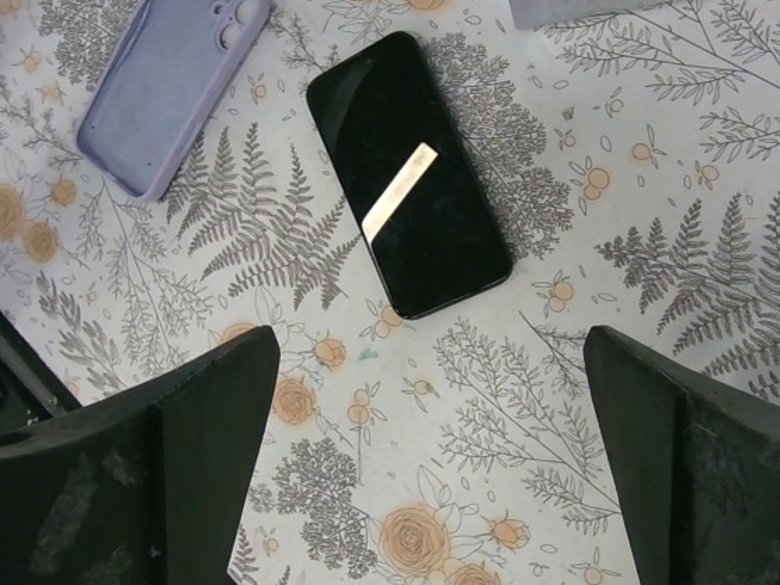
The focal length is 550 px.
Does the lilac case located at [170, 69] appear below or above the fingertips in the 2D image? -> Above.
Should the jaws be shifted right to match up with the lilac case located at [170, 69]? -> no
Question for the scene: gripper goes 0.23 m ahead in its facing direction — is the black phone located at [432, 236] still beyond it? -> no
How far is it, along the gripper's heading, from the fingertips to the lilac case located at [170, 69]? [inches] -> Approximately 9 in.
